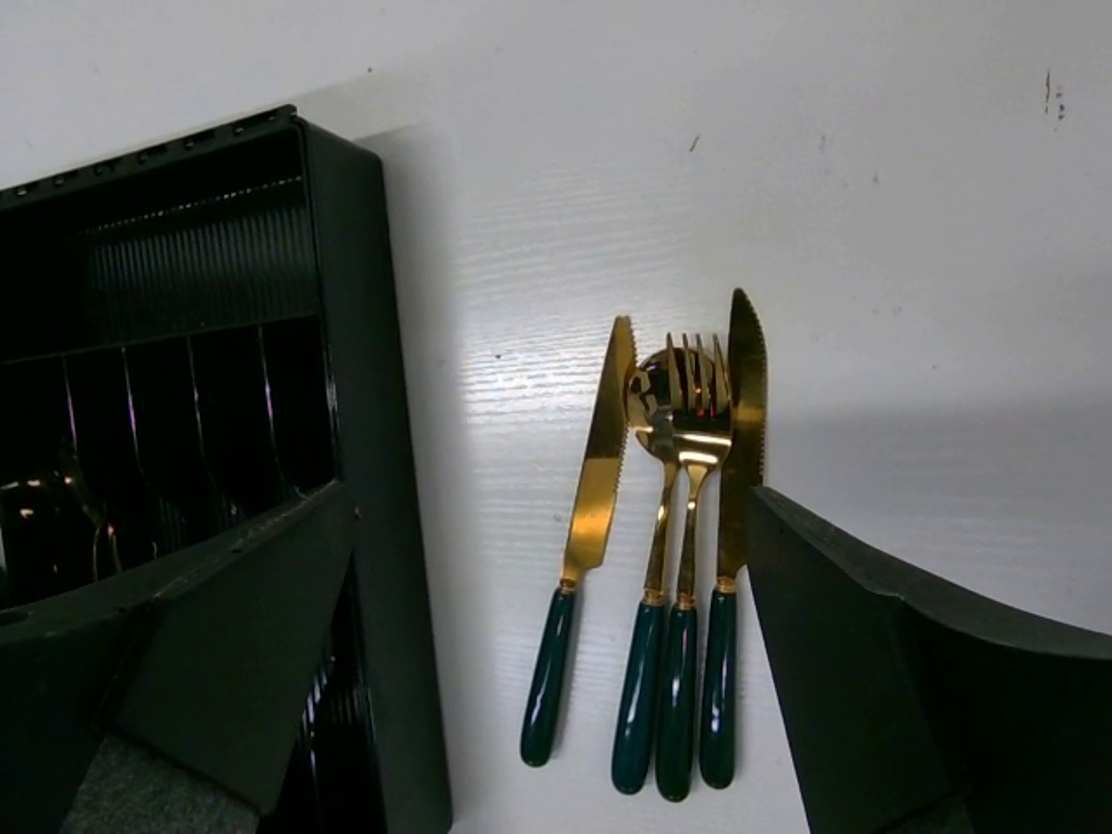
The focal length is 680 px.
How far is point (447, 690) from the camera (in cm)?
31.7
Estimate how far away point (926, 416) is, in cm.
24.1
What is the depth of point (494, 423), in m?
0.299
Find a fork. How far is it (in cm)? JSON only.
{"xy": [701, 409], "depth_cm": 25.4}
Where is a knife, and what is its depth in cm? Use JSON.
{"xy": [593, 513], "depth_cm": 28.5}
